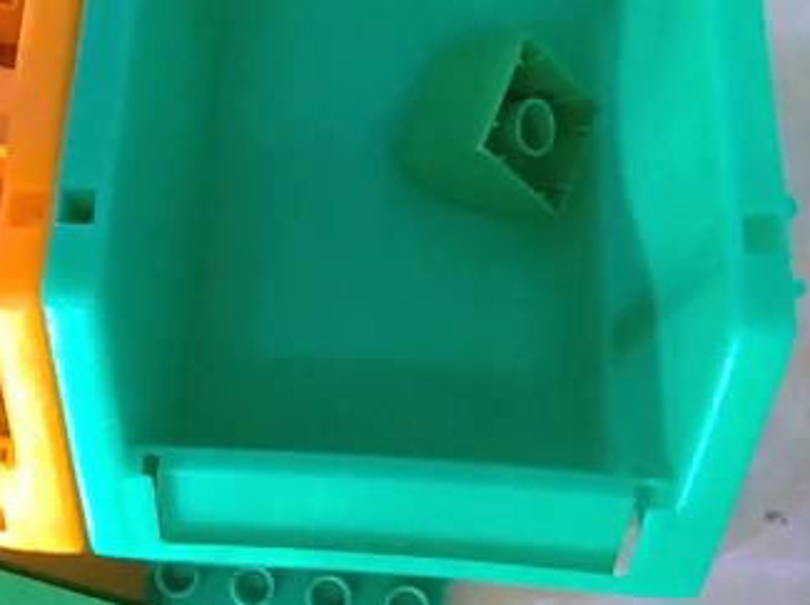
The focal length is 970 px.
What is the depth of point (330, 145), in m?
0.248
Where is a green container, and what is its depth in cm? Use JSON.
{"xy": [332, 369], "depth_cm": 23.3}
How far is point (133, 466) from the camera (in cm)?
18.3
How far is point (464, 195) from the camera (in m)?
0.229
